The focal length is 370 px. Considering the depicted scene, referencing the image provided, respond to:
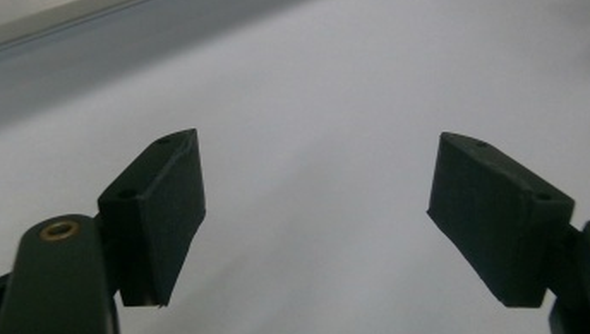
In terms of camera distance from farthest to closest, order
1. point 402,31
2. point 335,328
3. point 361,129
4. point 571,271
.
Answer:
point 402,31 > point 361,129 > point 335,328 > point 571,271

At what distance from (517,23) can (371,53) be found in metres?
0.127

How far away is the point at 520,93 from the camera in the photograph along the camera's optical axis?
0.232 m

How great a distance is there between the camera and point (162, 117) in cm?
17.9

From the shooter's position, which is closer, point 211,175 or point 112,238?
point 112,238

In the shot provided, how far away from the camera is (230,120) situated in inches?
7.29

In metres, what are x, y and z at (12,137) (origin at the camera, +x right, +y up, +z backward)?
(-0.123, 0.013, -0.161)

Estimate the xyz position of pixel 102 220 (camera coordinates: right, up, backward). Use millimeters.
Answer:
(-39, -11, -74)

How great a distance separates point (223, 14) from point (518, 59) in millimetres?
195

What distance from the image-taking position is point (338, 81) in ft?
0.692

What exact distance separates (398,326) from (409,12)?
7.95 inches

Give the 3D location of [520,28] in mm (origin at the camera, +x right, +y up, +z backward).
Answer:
(162, 100, -267)

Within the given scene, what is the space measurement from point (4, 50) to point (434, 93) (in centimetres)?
23.0

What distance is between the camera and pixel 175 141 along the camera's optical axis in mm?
97

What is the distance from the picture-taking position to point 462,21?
0.849 feet

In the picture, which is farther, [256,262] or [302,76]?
[302,76]

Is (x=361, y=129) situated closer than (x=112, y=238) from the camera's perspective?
No

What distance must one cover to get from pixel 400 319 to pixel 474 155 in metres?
0.088

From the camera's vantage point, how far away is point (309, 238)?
0.161 metres

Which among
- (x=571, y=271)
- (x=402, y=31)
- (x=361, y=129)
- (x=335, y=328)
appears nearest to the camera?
(x=571, y=271)

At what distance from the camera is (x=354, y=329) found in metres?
0.145

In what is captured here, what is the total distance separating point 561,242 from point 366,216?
3.92 inches

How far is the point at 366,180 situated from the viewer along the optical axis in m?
0.181
